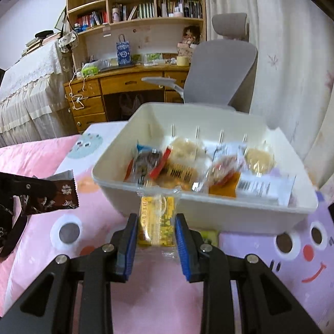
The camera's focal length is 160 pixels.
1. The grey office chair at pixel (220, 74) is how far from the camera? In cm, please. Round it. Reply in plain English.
The grey office chair at pixel (220, 74) is at a depth of 64 cm.
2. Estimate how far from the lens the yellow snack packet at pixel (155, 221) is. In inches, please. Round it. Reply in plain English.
The yellow snack packet at pixel (155, 221) appears at a camera distance of 4 in.
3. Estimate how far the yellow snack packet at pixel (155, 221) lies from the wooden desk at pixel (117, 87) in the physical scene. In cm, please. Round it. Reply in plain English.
Between the wooden desk at pixel (117, 87) and the yellow snack packet at pixel (155, 221), the distance is 120 cm.
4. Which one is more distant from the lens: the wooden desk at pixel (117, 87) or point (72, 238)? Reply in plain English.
When the wooden desk at pixel (117, 87) and point (72, 238) are compared by camera distance, the farther is the wooden desk at pixel (117, 87).
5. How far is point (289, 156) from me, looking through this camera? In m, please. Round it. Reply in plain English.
Point (289, 156) is at a depth of 0.23 m.
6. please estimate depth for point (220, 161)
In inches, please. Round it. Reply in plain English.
Along the camera's viewing axis, point (220, 161) is 9 in out.
